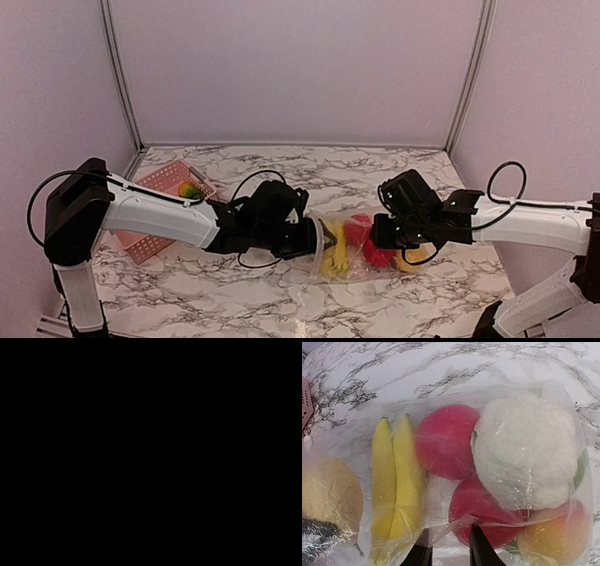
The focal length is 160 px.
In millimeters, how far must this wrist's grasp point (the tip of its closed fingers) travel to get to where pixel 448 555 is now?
116

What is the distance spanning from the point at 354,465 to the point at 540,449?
26.0 centimetres

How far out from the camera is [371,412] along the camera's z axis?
24.9 centimetres

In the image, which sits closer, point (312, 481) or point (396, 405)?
point (312, 481)

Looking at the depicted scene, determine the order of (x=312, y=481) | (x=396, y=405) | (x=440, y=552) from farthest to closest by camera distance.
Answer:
(x=396, y=405) → (x=440, y=552) → (x=312, y=481)

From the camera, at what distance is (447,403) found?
0.714ft

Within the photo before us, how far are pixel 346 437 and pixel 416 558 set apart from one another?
0.881ft

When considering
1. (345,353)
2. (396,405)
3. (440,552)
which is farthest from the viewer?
(345,353)

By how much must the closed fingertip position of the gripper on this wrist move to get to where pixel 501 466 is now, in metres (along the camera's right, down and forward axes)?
(0.035, -0.042, 0.013)

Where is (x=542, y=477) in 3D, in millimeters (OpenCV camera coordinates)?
(67, 17, 98)

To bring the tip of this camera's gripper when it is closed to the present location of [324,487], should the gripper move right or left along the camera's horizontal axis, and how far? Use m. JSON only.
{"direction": "left", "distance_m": 0.101}

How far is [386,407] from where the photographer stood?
242mm

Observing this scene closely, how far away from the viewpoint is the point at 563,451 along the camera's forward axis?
0.303 ft

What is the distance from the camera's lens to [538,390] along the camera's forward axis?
19.1 cm

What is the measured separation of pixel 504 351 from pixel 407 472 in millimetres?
231

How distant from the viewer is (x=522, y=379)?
0.199m

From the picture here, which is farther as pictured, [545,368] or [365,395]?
[365,395]

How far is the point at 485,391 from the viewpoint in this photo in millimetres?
208

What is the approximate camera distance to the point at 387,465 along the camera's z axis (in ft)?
0.543

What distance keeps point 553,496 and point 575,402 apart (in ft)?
0.555

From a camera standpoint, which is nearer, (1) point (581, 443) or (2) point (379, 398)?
(1) point (581, 443)

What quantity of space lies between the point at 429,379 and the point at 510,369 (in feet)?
0.410

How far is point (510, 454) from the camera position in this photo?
10.5cm

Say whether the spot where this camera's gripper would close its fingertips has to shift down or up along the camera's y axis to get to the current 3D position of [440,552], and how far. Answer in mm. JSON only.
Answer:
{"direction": "down", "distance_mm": 78}

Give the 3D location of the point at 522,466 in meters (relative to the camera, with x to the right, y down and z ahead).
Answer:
(0.051, 0.010, 0.101)

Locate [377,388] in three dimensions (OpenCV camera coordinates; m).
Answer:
(-0.126, -0.115, 0.255)

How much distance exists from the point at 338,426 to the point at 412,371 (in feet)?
0.598
